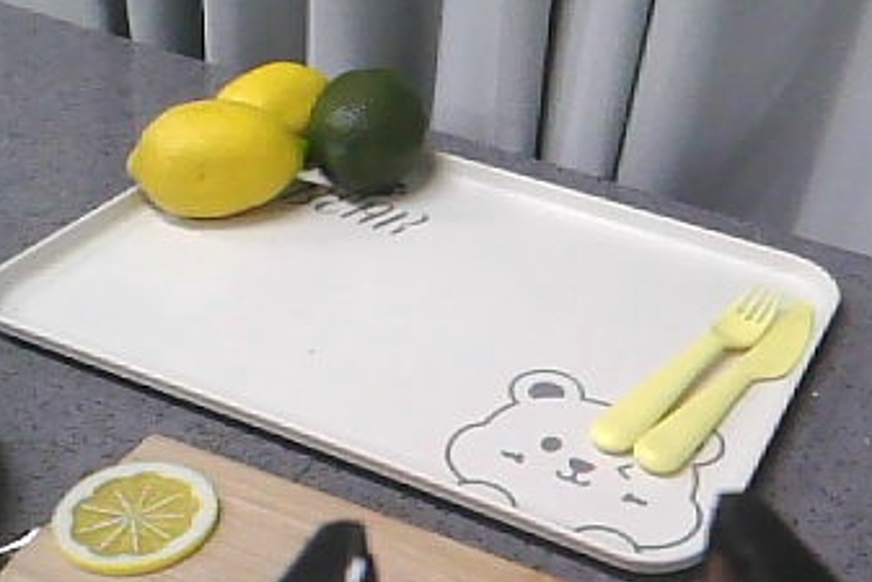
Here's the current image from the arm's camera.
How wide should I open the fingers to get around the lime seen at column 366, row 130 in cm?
7.0
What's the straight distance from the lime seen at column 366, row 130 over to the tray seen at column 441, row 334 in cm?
14.1
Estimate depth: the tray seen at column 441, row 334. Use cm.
62.3
